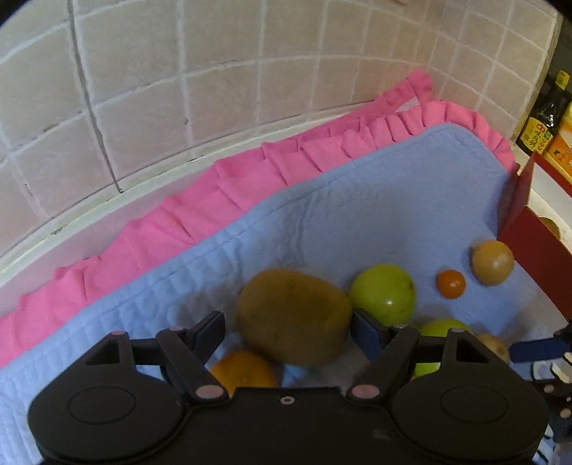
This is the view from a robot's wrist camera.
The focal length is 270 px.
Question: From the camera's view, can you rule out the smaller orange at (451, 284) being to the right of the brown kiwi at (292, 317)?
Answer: No.

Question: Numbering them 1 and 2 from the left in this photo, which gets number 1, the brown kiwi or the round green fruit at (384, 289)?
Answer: The brown kiwi.

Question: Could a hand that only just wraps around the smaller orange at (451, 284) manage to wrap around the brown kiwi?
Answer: No.

